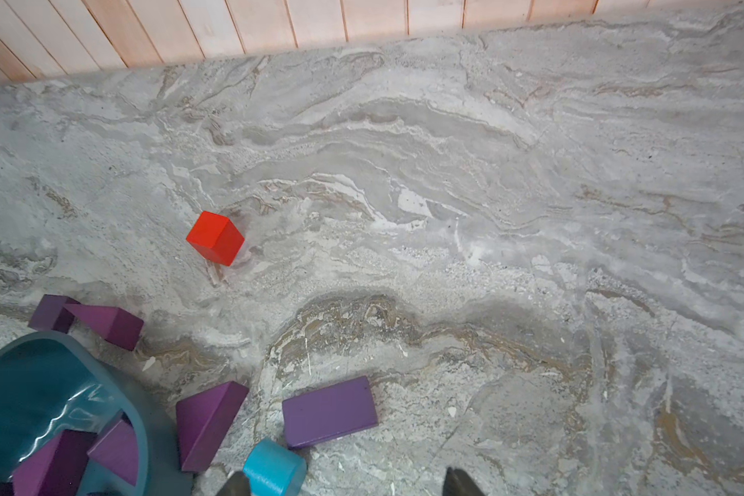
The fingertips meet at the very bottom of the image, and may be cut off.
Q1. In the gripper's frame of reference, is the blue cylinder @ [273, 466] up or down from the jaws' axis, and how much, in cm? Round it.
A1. 9 down

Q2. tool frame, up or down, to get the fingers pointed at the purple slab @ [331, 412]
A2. down

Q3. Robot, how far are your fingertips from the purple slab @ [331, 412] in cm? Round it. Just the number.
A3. 13

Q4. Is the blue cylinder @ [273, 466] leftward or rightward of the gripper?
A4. left

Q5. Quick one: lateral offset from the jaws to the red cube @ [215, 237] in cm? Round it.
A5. 12 left

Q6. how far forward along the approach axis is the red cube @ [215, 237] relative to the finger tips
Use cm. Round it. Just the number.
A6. 21

